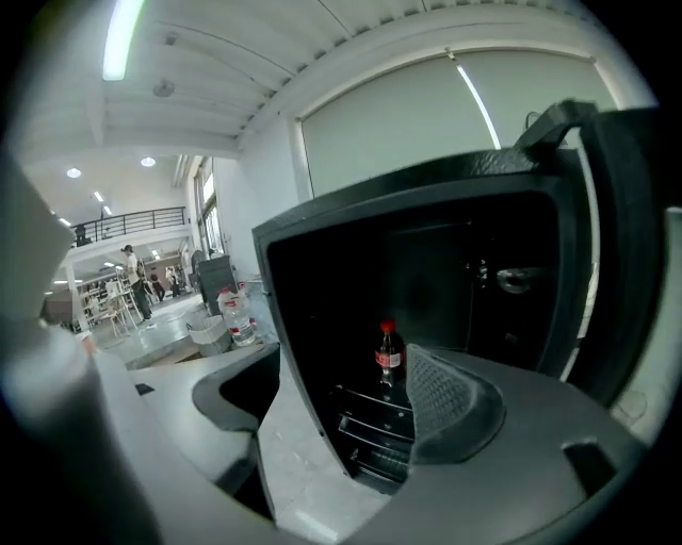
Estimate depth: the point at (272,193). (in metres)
1.708
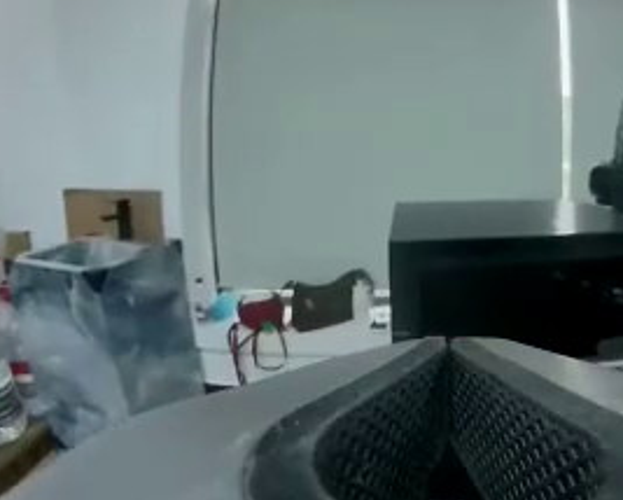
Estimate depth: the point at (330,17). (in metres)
1.429
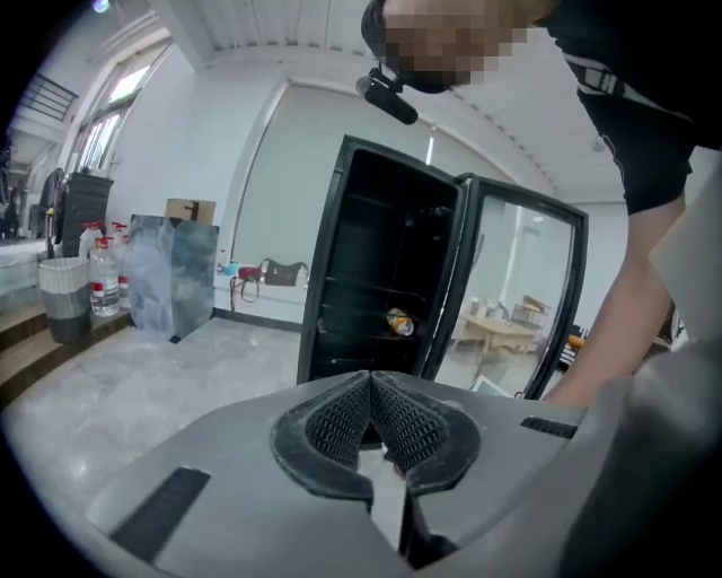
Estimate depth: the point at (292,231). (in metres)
1.465
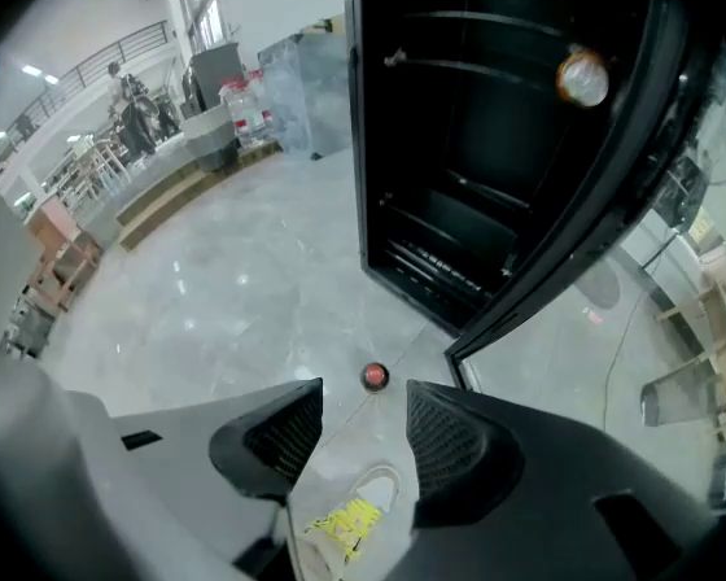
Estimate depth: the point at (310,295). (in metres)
0.614
